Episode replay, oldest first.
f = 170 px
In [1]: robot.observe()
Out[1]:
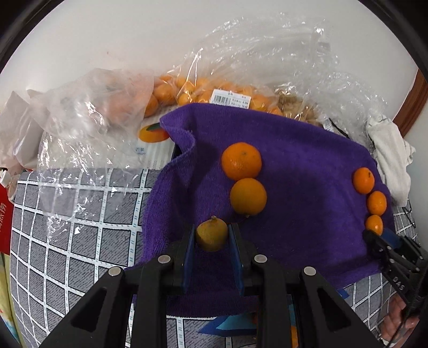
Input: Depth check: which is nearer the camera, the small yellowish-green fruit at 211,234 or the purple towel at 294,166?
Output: the small yellowish-green fruit
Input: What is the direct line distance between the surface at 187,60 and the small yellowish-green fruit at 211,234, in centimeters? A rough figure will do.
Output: approx. 25 cm
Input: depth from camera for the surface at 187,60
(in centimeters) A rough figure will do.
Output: approx. 20 cm
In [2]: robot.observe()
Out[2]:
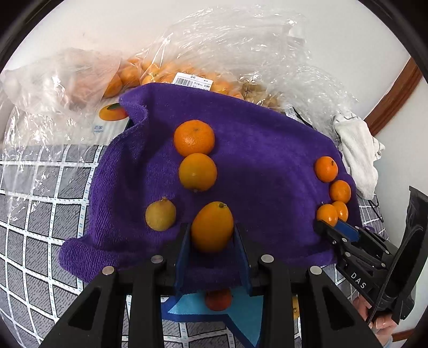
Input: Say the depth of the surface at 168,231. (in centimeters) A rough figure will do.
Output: approx. 13 cm
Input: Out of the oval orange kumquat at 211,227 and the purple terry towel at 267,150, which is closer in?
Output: the oval orange kumquat
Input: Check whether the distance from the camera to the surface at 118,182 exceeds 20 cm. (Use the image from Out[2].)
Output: no
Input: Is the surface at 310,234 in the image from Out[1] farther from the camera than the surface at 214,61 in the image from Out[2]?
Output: no
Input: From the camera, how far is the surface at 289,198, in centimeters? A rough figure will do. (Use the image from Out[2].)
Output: approx. 19 cm
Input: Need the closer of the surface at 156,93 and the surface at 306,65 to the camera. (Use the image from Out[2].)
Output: the surface at 156,93
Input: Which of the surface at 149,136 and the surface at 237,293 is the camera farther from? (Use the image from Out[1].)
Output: the surface at 149,136
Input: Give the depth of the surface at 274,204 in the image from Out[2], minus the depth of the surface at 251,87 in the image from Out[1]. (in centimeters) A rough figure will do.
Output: -5 cm
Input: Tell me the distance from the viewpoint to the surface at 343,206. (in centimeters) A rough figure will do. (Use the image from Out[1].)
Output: approx. 17 cm
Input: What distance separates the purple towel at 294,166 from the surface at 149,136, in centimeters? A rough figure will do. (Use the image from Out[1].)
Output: approx. 19 cm
